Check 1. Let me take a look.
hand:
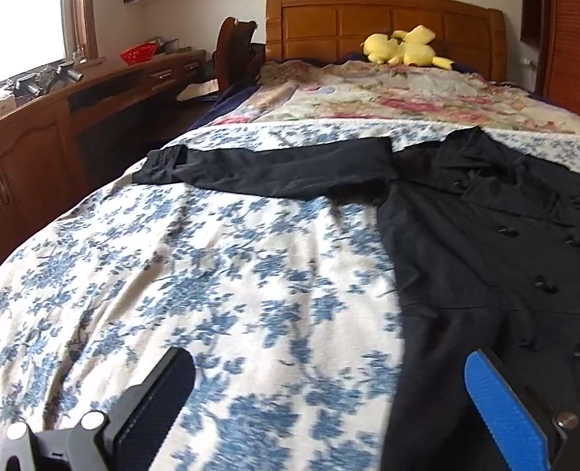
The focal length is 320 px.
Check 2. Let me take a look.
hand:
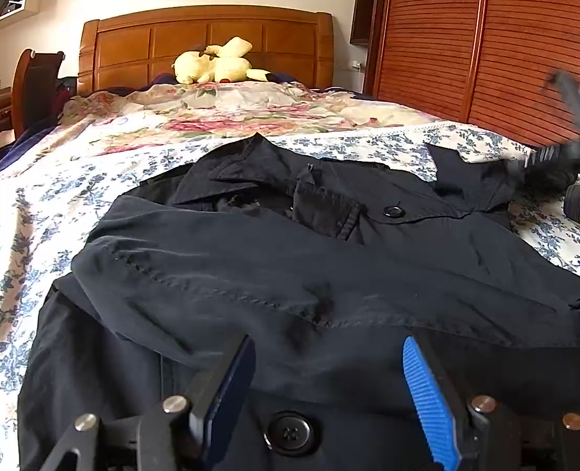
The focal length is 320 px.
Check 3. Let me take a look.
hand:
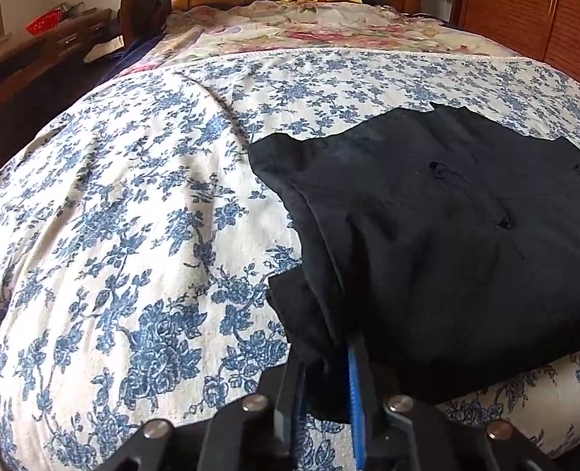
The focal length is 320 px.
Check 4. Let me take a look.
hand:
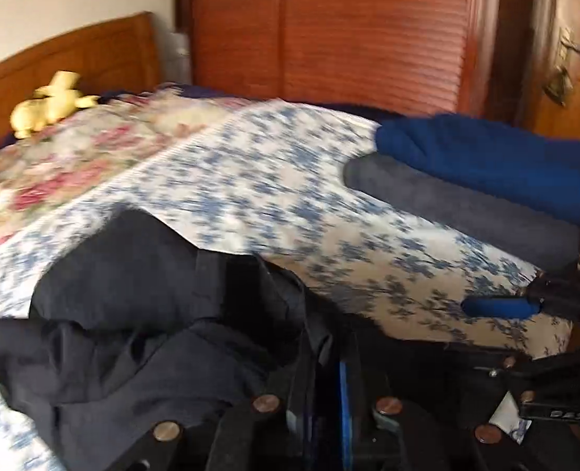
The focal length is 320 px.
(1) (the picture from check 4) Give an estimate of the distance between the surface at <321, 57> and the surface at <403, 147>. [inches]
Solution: approx. 25.8 inches
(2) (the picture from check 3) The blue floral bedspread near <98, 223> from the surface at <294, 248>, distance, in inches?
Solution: approx. 7.6 inches
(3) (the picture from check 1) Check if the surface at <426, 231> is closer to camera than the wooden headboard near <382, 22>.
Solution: yep
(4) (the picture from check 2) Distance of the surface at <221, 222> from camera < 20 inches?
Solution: yep
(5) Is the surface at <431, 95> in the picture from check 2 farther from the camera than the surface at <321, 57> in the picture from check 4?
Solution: yep
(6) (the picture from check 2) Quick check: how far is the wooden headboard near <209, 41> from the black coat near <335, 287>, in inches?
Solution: approx. 68.5 inches
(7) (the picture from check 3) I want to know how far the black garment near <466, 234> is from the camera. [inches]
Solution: approx. 6.1 inches
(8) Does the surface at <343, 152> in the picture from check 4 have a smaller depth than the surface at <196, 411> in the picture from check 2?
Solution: nope
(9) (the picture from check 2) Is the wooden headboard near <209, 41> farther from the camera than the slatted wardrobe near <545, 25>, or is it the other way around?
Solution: the wooden headboard
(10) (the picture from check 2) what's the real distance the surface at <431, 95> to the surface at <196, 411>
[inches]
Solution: approx. 55.3 inches
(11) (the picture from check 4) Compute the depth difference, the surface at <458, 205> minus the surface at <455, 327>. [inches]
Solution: approx. 3.9 inches
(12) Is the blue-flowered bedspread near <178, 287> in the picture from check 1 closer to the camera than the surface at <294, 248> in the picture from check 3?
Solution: nope
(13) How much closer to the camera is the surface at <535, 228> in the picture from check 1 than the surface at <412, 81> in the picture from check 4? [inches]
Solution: 16.3 inches
